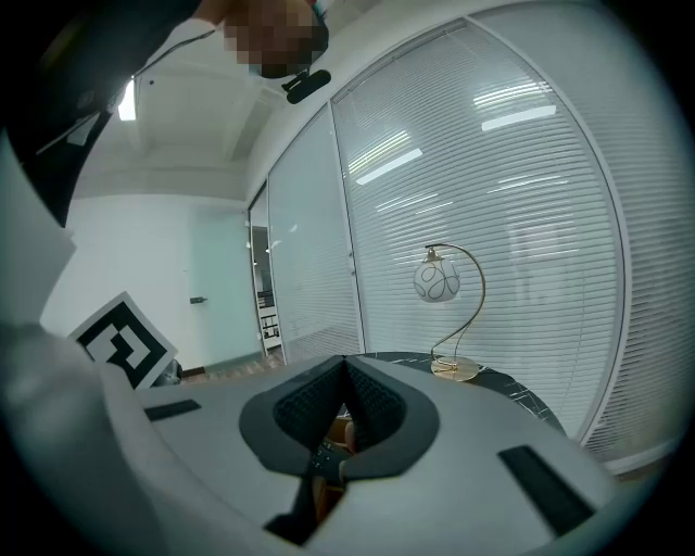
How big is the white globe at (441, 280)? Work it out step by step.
Actual size ≈ 12.1 cm
Edges: (413, 283), (458, 279)
Size in pixels = √((458 - 413)² + (283 - 279)²) = 45 px
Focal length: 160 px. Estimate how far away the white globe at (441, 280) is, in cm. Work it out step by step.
Distance = focal length × actual size / size in pixels = 160 × 12.1 / 45 = 43.0 cm
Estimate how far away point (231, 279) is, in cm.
217.4
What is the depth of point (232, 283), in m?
2.179
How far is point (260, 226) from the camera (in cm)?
240.0
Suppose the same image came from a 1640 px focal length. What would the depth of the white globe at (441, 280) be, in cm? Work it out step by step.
Distance = focal length × actual size / size in pixels = 1640 × 12.1 / 45 = 441.0 cm
